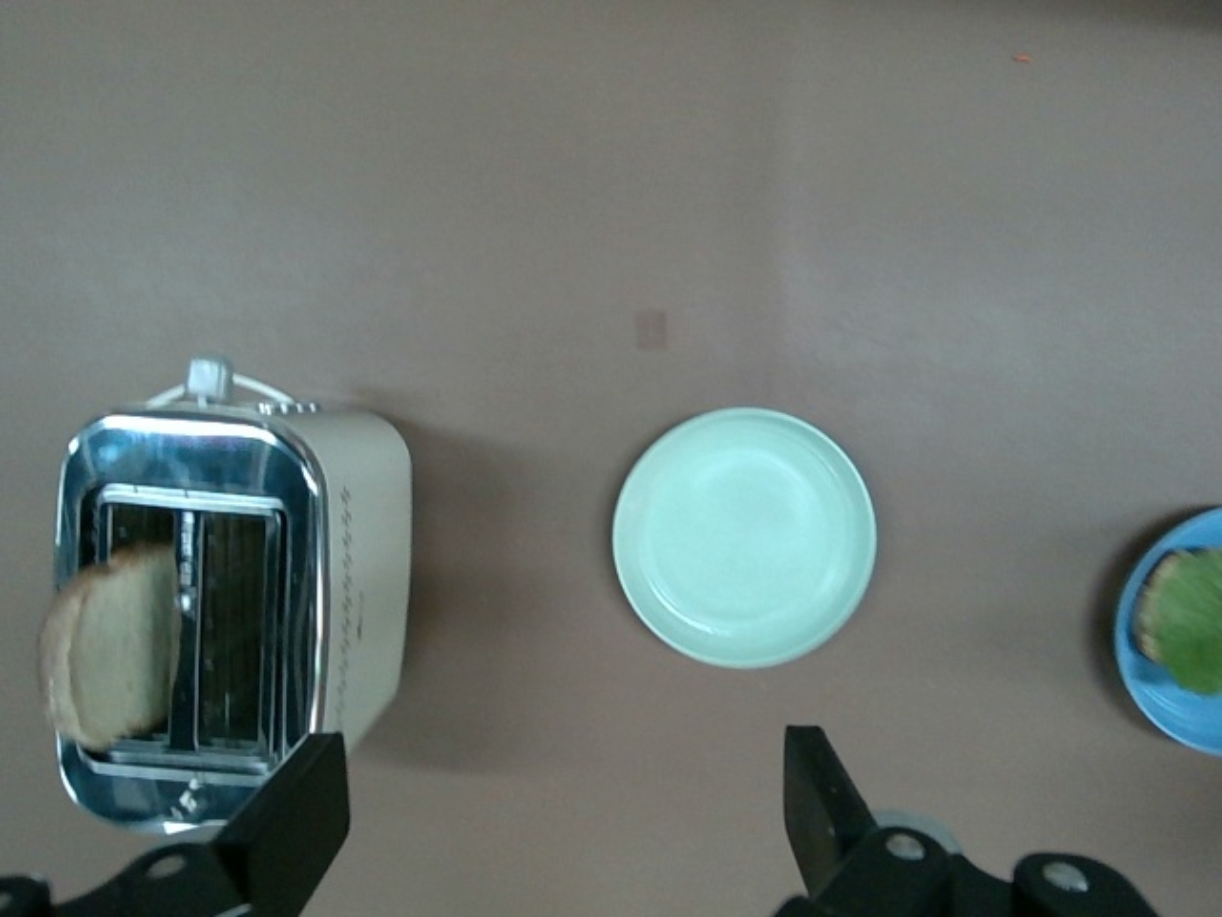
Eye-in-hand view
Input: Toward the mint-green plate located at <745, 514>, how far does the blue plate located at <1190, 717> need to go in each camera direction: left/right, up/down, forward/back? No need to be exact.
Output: Left by 353 millimeters, up by 161 millimeters, back by 3 millimeters.
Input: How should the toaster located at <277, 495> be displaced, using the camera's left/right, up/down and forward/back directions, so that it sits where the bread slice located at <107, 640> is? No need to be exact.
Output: Left by 87 millimeters, down by 78 millimeters, back by 10 millimeters.
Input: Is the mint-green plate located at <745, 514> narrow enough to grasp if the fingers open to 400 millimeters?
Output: Yes.
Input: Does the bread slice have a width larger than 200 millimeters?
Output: No.
